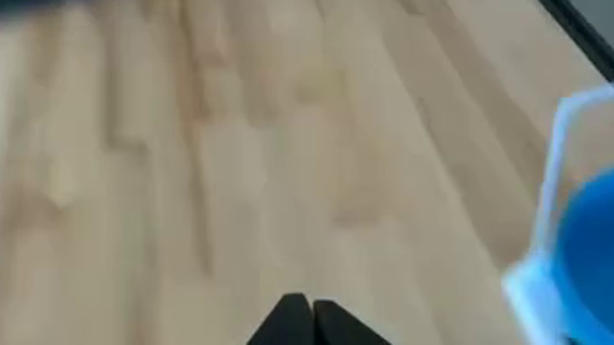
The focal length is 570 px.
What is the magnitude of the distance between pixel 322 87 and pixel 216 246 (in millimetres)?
172

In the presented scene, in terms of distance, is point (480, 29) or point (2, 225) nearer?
point (2, 225)

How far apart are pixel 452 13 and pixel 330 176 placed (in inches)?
8.15

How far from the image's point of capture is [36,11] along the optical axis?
2.175 feet

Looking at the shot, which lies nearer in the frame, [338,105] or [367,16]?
[338,105]

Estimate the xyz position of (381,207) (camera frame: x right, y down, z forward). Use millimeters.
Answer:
(51, 26, 408)

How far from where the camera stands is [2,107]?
55.8 cm

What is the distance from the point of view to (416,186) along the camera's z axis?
0.415 metres

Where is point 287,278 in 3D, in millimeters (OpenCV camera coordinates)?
(-14, 72, 382)

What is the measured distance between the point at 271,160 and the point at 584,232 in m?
0.228

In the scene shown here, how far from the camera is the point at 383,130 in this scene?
0.456 metres

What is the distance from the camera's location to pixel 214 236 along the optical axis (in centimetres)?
41.4

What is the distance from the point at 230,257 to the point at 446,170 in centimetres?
16.6

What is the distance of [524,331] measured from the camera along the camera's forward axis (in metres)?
0.334

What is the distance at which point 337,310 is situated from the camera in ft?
0.322

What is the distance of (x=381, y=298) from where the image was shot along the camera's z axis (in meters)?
0.362

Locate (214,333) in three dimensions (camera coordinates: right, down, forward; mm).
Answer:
(-60, 105, 363)

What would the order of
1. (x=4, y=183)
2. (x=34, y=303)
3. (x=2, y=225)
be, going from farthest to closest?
(x=4, y=183)
(x=2, y=225)
(x=34, y=303)

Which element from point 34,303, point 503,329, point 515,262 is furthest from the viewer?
point 34,303

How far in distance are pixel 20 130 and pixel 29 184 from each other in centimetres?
7.9

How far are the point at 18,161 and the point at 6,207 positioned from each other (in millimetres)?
52

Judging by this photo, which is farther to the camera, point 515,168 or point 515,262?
point 515,168

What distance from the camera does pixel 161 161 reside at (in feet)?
1.550
